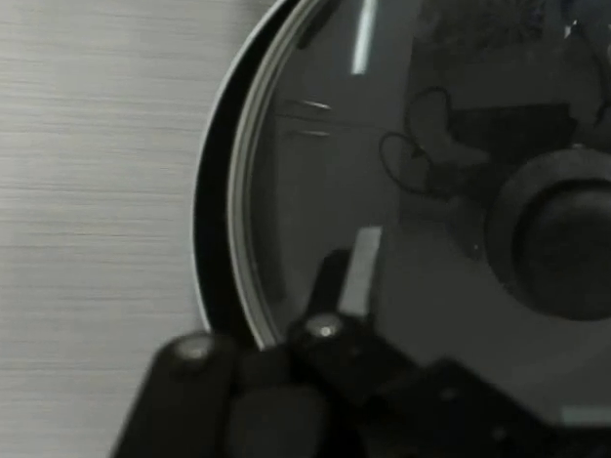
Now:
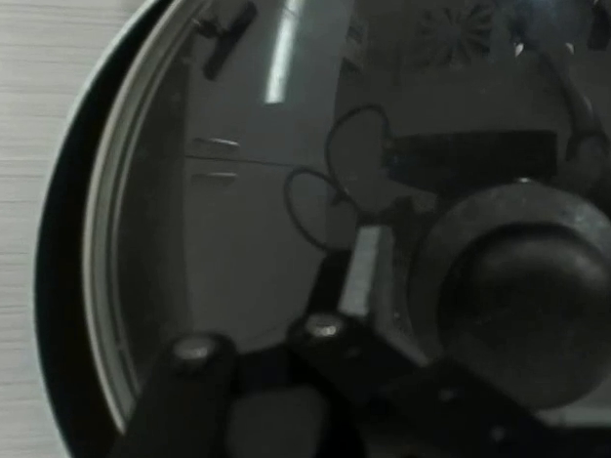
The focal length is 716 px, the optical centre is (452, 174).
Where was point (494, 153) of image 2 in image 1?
[556, 124]
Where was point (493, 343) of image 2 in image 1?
[553, 269]
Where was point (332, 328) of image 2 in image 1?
on the gripper
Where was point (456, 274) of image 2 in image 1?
[527, 216]
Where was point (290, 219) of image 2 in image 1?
[391, 170]
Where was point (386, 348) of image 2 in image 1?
on the gripper
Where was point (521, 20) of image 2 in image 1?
[582, 18]
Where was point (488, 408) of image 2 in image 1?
on the gripper
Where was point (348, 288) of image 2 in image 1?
on the gripper
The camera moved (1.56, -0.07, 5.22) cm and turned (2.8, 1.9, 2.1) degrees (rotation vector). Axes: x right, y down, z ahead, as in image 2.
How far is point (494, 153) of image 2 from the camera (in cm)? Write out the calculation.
Same point in image 1: (556, 124)
Lens distortion: small
Corrected for the turn = (556, 124) rotated by (-2.8, -1.9, -2.1) degrees = (530, 156)
Disparity in x = 530 − 494 = 36 px
Pixels from centre = 530 − 452 = 78 px
Depth = (focal length × move right − pixels from centre × move ahead) / disparity = (716 × 1.56 − 78 × 5.22) / 36 = (1116.96 − 407.16) / 36 = 709.8 / 36 = 19.7 cm
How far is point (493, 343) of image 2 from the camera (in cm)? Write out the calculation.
Same point in image 1: (553, 269)
Lens distortion: small
Corrected for the turn = (553, 269) rotated by (-2.8, -1.9, -2.1) degrees = (534, 301)
Disparity in y = 301 − 343 = -42 px
Pixels from centre = 301 − 174 = 127 px
Depth = (focal length × move down − pixels from centre × move ahead) / disparity = (716 × (-0.07) − 127 × 5.22) / (-42) = (-50.12 − 662.94) / (-42) = -713.06 / (-42) = 17.0 cm
